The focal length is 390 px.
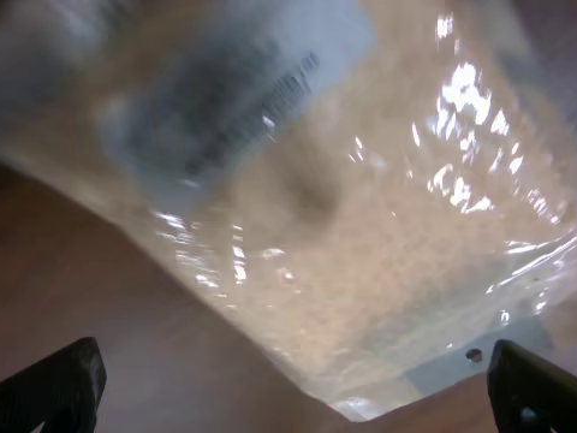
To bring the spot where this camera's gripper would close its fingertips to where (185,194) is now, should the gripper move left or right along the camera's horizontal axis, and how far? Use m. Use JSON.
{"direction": "left", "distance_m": 0.034}

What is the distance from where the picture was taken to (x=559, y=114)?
13.1 cm

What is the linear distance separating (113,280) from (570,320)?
0.204 metres

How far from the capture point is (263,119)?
0.356ft

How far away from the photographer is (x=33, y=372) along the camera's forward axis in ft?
0.243

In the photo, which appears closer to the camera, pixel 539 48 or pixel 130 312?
pixel 539 48

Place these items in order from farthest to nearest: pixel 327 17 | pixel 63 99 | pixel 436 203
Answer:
pixel 436 203
pixel 63 99
pixel 327 17

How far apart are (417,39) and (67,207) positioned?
131mm

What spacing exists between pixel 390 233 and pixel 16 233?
140 mm

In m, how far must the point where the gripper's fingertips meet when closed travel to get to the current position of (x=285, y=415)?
0.139

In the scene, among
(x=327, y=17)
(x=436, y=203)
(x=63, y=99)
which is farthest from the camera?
(x=436, y=203)

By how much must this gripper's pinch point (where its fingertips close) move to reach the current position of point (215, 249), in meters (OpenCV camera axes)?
(-0.027, -0.023, 0.042)

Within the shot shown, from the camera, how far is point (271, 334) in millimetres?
165

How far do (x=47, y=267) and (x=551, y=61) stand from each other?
0.197m

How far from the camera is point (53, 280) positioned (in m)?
0.161

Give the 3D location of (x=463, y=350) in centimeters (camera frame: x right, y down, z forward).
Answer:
(8.4, 6.4, 18.4)

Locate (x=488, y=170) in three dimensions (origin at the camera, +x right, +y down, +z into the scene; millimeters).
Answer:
(73, -17, 140)

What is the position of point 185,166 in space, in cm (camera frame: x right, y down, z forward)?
(-3.0, -1.5, 11.7)

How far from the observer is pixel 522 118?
13.2 centimetres

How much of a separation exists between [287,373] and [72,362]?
4.95 inches

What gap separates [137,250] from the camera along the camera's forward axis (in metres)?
0.155

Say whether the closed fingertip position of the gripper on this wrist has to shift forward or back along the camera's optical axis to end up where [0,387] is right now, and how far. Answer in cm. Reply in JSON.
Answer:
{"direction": "back", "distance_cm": 2.6}

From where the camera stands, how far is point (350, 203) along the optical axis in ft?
0.427

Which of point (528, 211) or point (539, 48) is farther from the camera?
point (528, 211)

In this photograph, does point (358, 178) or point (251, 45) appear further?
point (358, 178)

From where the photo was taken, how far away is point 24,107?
0.405 ft

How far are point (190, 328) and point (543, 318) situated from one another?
161mm
